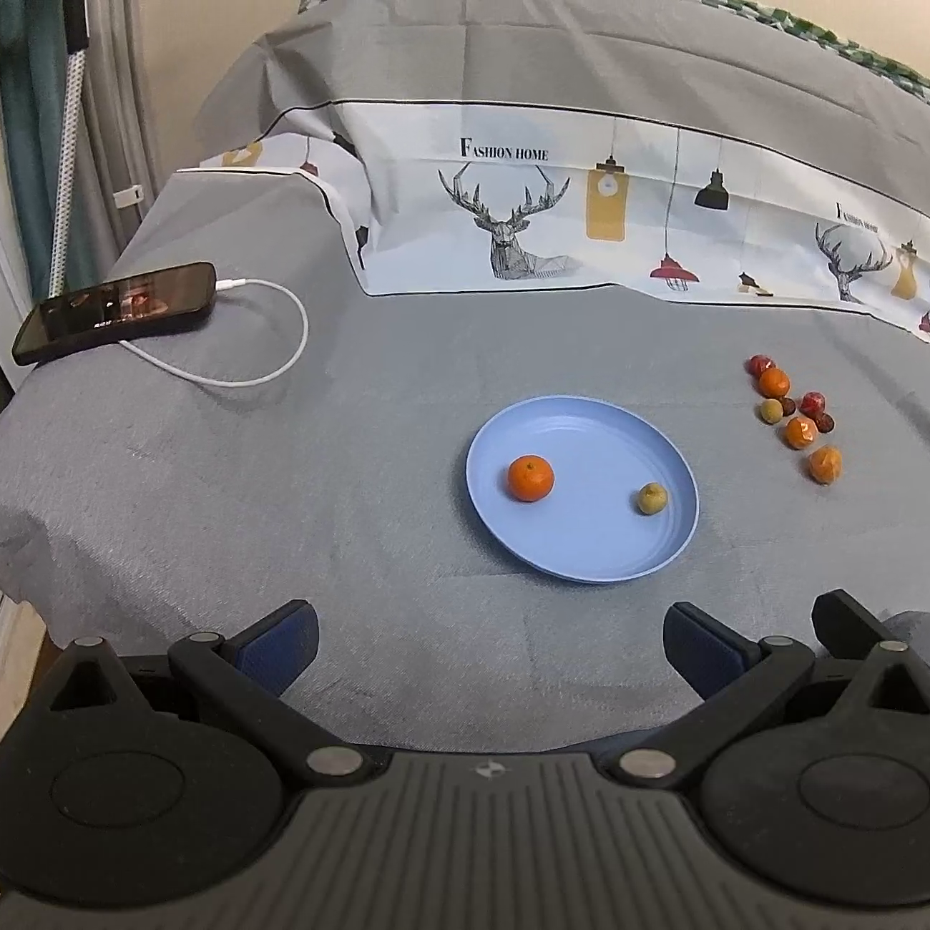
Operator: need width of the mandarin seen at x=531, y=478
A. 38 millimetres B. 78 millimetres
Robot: A. 38 millimetres
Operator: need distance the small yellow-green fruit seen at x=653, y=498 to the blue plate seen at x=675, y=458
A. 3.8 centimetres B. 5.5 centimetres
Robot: B. 5.5 centimetres
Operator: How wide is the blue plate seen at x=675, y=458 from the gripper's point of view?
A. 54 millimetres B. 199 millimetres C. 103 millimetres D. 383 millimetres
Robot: B. 199 millimetres
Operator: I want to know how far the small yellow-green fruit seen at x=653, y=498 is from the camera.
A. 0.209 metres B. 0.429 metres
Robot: B. 0.429 metres
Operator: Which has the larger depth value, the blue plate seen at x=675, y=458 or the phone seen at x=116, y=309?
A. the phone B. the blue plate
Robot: B. the blue plate
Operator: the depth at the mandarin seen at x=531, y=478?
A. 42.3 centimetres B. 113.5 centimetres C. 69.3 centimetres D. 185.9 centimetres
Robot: A. 42.3 centimetres
